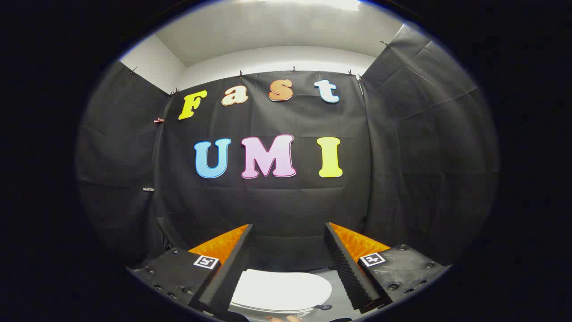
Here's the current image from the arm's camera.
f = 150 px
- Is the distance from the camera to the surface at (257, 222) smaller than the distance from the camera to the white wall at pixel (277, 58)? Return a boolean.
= true
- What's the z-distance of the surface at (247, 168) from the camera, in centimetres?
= 95.2
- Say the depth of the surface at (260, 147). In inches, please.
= 39.0
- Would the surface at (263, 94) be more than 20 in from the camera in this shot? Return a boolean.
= true
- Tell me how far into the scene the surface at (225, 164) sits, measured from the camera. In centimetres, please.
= 95.3
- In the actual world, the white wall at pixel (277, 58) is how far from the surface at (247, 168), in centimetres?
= 152.9
